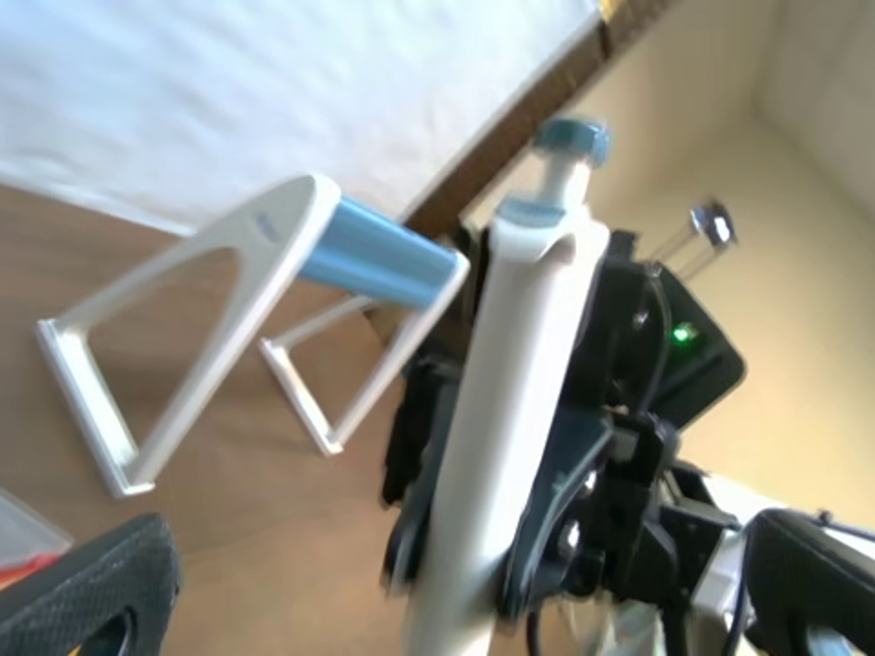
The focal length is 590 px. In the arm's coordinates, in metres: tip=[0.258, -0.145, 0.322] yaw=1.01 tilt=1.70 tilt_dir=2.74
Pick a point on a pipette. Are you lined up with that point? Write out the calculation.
Pipette: at (504, 401)
Where the gripper would land if lowered vertically: below the image
Offset right in the image ≈ -0.002 m
Offset up in the image ≈ 0.039 m
Image right, in the arm's axes = (cos(yaw), sin(yaw)) = (cos(1.01), sin(1.01)) = (0.532, 0.847)
Image up, in the arm's axes = (-sin(yaw), cos(yaw)) = (-0.847, 0.532)
Move = offset right × image right + offset up × image up = -0.002 × (0.532, 0.847) + 0.039 × (-0.847, 0.532) = (-0.034, 0.019) m
Goal = tip + move = (0.258, -0.145) + (-0.034, 0.019) = (0.224, -0.126) m
Length of the move = √((-0.034)² + 0.019²) = 0.039 m
Lined up (within 0.02 m)? 0.039 ≥ 0.02, so no
